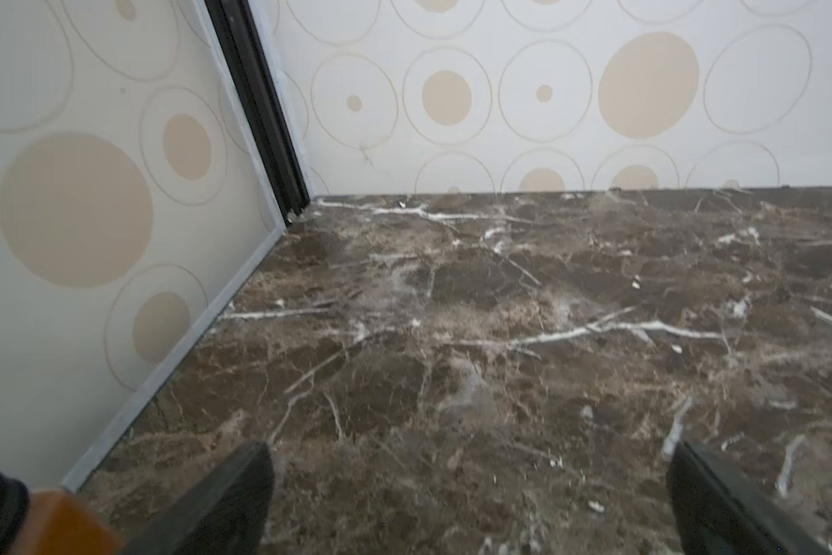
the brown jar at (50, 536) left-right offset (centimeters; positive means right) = -14.2
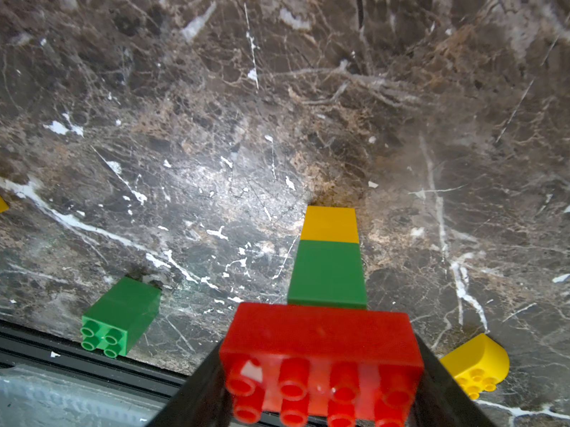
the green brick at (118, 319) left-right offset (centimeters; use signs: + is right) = -14.9
